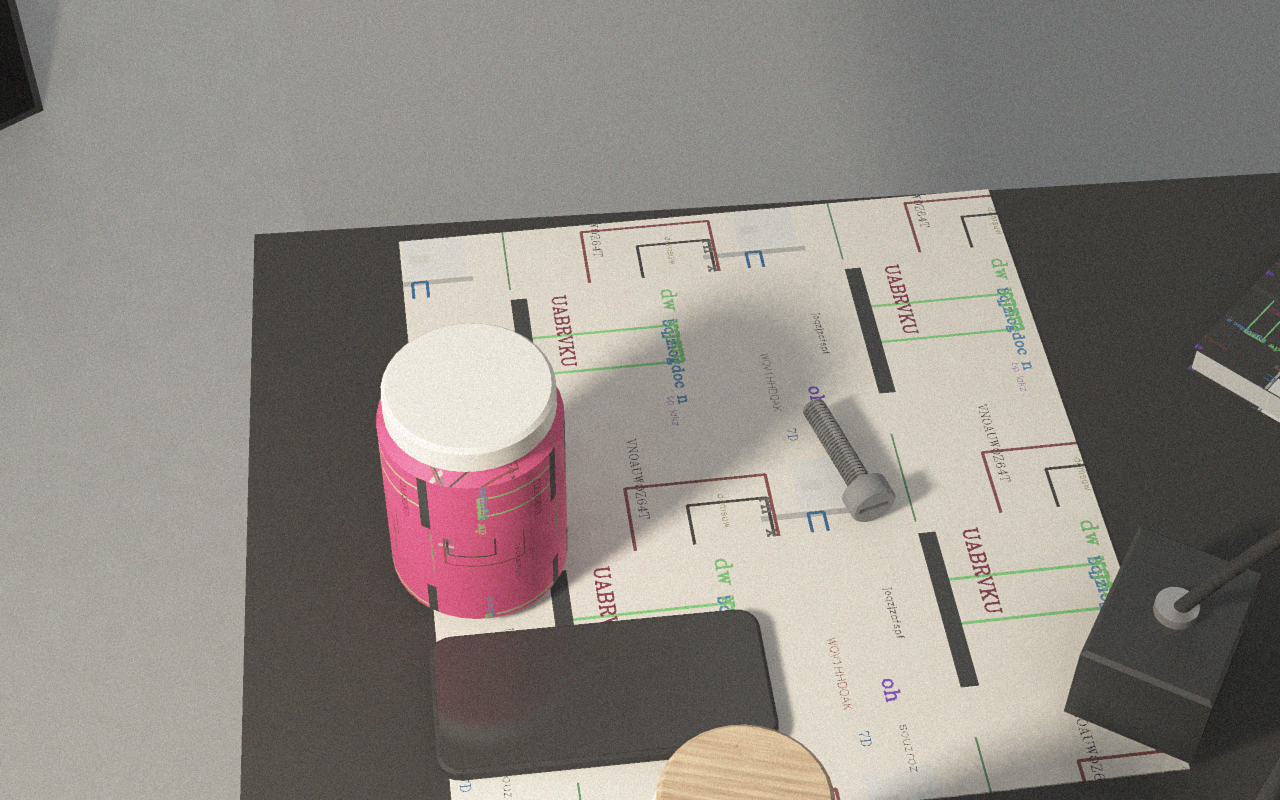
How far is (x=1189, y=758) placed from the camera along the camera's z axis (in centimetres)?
94.8

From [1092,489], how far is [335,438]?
14.37 inches

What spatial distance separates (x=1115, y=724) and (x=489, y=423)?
30.2cm

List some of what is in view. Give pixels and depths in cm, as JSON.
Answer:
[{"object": "jar", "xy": [474, 470], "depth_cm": 91.7}]

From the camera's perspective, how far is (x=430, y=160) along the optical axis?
5.315 ft

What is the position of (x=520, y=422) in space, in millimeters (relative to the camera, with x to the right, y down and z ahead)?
(-50, 9, 918)

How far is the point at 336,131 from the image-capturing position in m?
1.590

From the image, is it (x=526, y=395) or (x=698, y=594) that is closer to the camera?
(x=526, y=395)

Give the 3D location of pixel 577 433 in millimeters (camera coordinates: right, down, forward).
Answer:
(-30, 16, 1071)

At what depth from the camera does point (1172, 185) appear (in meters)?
1.192

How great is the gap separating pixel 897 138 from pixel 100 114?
1.182m

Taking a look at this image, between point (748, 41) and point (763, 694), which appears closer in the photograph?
point (763, 694)

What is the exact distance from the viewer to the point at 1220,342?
43.05 inches

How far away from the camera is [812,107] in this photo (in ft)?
5.305

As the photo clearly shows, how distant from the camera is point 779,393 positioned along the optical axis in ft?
3.575

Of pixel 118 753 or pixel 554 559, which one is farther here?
pixel 118 753

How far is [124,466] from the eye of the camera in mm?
2167

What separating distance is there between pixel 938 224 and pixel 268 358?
0.358 meters
